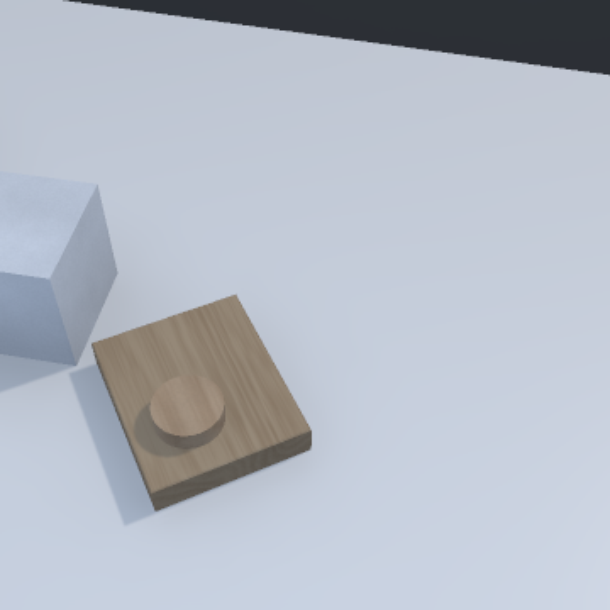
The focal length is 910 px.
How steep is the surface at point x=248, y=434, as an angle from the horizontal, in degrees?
0
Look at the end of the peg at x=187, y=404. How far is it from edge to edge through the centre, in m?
0.024
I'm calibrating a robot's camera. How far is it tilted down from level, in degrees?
49
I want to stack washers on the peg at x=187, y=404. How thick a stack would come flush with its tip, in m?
0.007
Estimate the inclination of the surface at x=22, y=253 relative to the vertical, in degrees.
90
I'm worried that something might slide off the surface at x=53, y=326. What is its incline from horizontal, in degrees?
90
